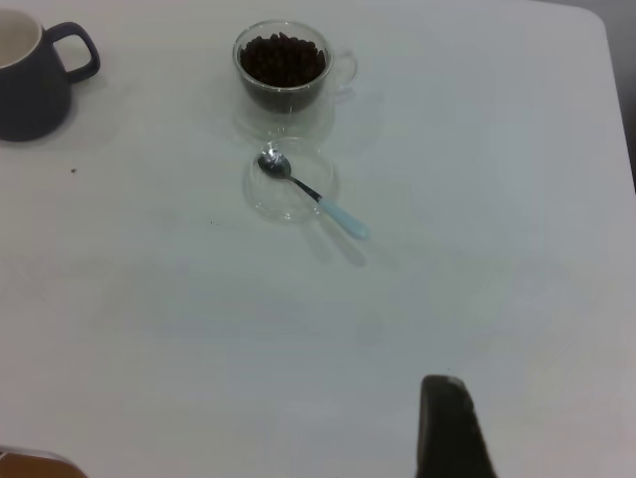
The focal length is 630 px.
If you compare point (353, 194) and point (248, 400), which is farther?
point (353, 194)

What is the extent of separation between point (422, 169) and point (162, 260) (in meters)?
0.25

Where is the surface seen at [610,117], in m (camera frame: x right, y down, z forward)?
(0.290, -0.120, 0.638)

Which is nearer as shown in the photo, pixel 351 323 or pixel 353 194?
pixel 351 323

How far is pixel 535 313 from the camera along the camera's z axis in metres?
0.52

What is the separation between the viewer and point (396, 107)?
630 millimetres

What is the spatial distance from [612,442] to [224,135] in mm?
411

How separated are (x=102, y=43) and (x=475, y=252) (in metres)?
0.42

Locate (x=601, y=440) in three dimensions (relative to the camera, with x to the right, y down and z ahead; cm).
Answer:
(20.5, 14.6, 46.3)

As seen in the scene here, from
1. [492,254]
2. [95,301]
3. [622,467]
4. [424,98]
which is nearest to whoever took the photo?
[622,467]

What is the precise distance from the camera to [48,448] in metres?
0.44

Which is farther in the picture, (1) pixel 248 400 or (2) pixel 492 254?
(2) pixel 492 254

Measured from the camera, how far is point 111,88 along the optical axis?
62.1 cm

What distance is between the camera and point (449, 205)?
1.869 feet

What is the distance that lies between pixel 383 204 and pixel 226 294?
0.534ft

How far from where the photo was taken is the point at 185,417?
454 mm

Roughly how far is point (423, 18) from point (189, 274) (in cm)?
39.5

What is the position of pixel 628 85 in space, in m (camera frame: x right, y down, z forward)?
(0.403, -0.200, 0.837)

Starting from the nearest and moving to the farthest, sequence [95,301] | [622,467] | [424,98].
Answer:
1. [622,467]
2. [95,301]
3. [424,98]

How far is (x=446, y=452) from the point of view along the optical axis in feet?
0.31

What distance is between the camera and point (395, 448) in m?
0.45

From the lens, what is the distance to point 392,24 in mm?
695

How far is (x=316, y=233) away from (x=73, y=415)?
9.24 inches
